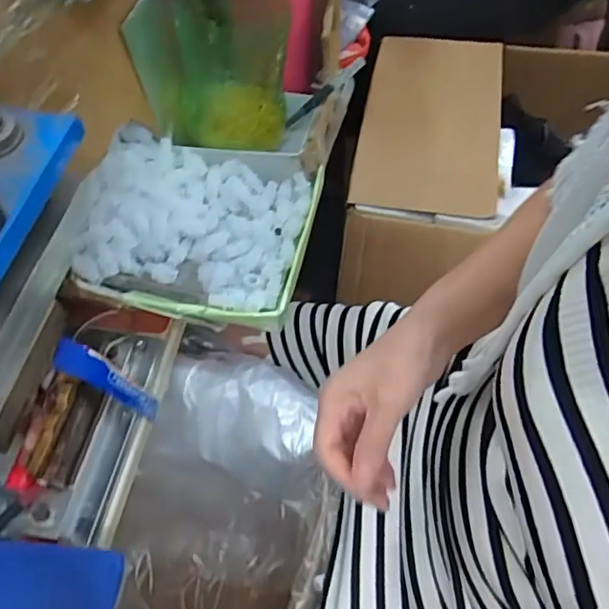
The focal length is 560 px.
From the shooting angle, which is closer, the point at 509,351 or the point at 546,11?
the point at 509,351

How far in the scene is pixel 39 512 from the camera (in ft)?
1.392

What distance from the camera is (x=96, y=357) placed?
1.463 ft

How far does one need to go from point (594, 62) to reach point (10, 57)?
114.3 cm

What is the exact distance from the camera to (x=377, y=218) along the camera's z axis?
88.3 cm

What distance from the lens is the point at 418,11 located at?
1.126m

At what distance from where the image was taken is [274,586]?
2.070 ft

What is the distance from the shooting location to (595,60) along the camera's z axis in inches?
44.69

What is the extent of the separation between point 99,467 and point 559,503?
372mm

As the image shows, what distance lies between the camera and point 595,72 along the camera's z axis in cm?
114.8

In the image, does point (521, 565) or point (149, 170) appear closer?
point (521, 565)

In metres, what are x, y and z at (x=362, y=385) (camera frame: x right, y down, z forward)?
(0.037, 0.053, 0.362)

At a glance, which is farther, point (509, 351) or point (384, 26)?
point (384, 26)

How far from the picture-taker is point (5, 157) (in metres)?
0.314

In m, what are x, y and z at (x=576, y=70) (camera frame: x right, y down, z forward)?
(0.556, -0.477, 1.136)

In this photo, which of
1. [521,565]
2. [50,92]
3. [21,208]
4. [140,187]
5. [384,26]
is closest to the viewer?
[21,208]

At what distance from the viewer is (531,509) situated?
0.275 m

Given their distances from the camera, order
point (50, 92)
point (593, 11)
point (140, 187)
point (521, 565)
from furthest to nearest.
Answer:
point (593, 11) → point (140, 187) → point (50, 92) → point (521, 565)

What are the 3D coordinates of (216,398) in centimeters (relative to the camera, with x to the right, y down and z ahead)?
(-9.4, 10.0, 59.6)

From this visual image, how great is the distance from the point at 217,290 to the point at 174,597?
0.372 metres

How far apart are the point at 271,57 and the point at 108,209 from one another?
0.227 meters

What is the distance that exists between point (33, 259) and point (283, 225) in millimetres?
250

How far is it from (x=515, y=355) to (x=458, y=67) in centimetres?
98.2
